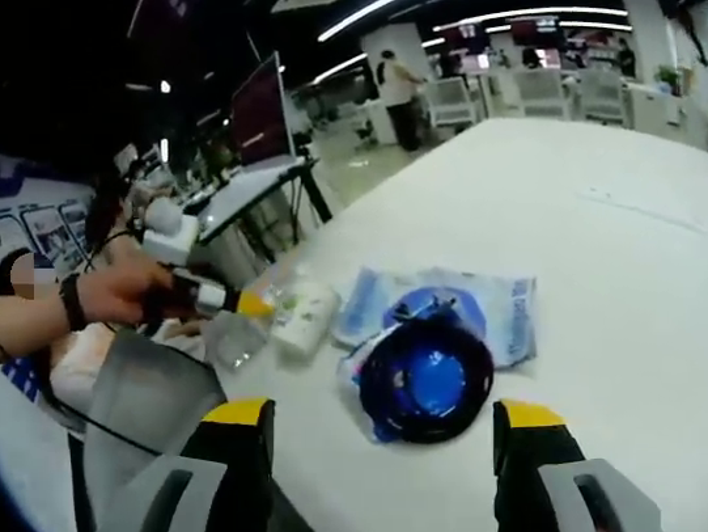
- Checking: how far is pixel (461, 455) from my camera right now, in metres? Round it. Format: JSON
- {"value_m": 0.17}
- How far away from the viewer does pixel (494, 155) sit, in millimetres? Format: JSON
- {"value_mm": 594}
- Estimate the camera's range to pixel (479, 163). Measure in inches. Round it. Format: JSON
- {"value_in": 23}
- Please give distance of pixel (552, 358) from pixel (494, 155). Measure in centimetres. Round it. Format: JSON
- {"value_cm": 57}
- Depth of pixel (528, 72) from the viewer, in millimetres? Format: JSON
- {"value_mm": 1683}
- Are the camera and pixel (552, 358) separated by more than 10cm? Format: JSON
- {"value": true}
